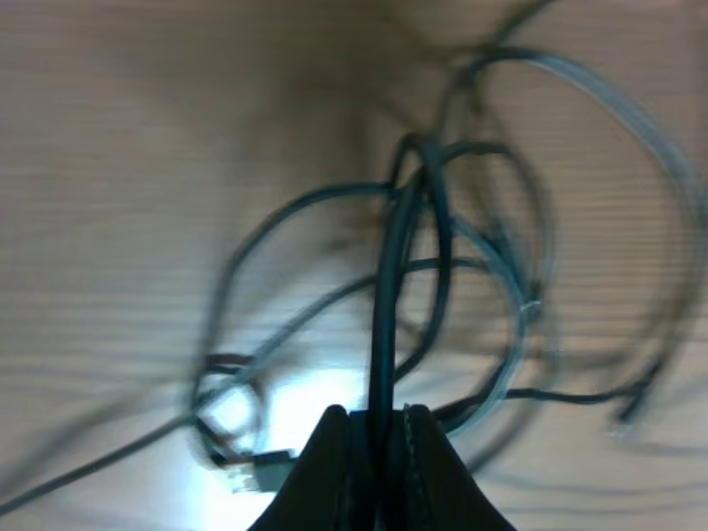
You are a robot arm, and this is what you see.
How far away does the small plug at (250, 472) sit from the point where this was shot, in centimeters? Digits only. 23.4
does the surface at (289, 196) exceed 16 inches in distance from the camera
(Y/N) N
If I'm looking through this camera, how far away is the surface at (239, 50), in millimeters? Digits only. 214
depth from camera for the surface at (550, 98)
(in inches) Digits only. 9.1
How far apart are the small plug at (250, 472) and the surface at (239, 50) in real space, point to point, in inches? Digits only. 7.7
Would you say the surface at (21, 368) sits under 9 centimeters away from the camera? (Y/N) N
